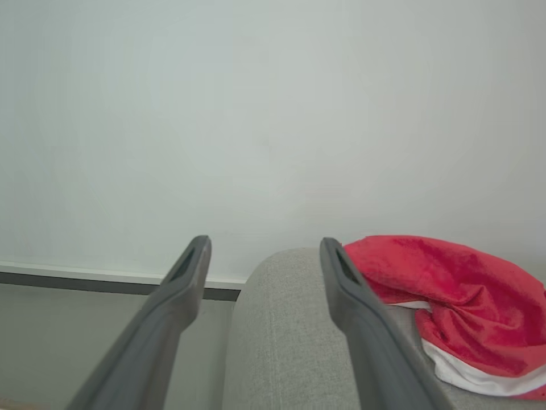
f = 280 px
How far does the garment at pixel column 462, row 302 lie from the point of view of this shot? 9.9 in.
